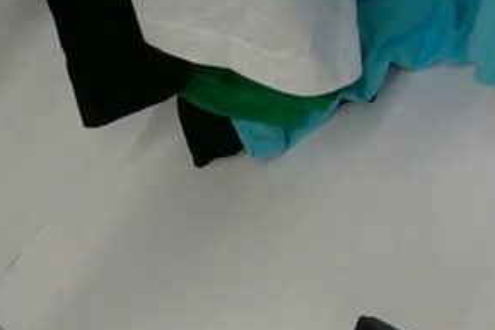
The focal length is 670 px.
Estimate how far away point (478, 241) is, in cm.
36.8
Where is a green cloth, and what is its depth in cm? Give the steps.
Pixel: (224, 93)
Edges: (187, 84), (308, 111)
Apparent size = √((308 - 187)² + (111 - 84)²) = 124 px
Physical size ≈ 8.6 cm
Distance = focal length · physical size / apparent size = 670 · 8.6 / 124 = 46.5 cm
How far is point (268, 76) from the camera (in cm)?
34.0
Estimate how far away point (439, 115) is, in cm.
40.5
